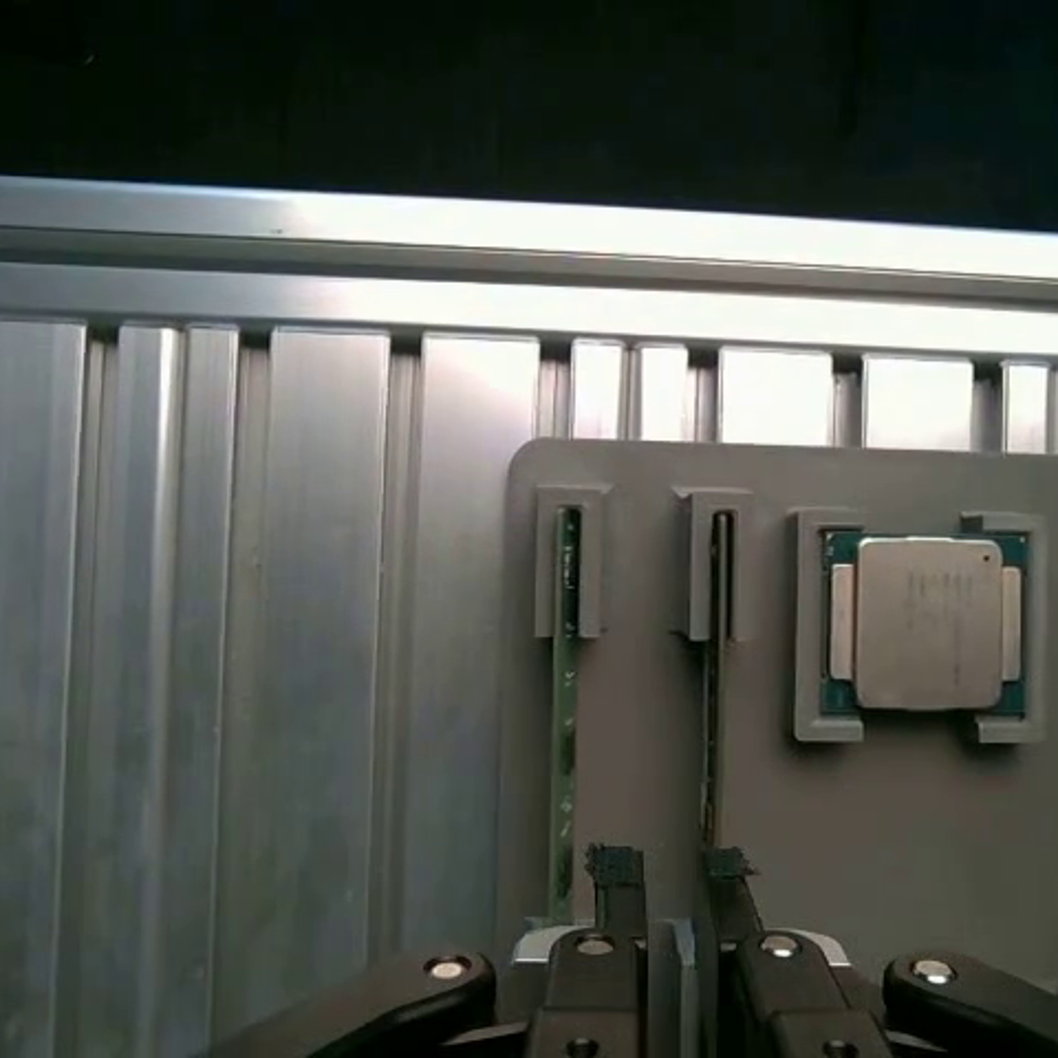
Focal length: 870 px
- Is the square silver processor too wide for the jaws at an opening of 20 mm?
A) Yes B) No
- A
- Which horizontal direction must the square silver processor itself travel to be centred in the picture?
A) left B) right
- A
